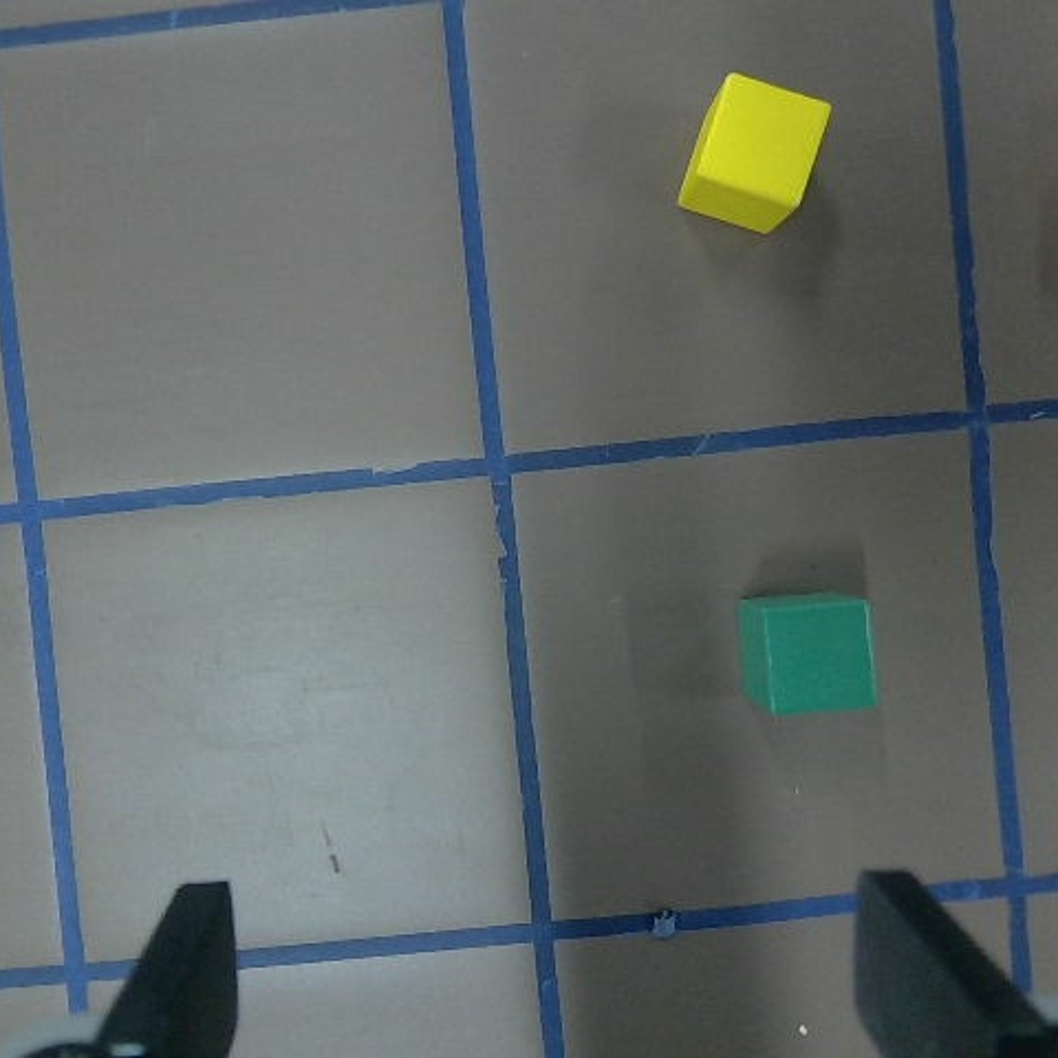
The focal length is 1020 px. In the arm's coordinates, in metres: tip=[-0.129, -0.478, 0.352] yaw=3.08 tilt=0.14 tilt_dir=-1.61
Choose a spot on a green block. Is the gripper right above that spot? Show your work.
Green block: pixel (807, 644)
Where the gripper would land: (491, 662)
Offset right in the image ≈ 0.143 m
Offset up in the image ≈ 0.011 m
Image right, in the arm's axes = (cos(yaw), sin(yaw)) = (cos(3.08), sin(3.08)) = (-0.998, 0.062)
Image up, in the arm's axes = (-sin(yaw), cos(yaw)) = (-0.062, -0.998)
Move = offset right · image right + offset up · image up = 0.143 · (-0.998, 0.062) + 0.011 · (-0.062, -0.998) = (-0.143, -0.002) m
Target = tip + move = (-0.129, -0.478) + (-0.143, -0.002) = (-0.272, -0.480) m
Length of the move = √((-0.143)² + (-0.002)²) = 0.143 m
Lined up (within 0.02 m)? 0.143 ≥ 0.02, so no
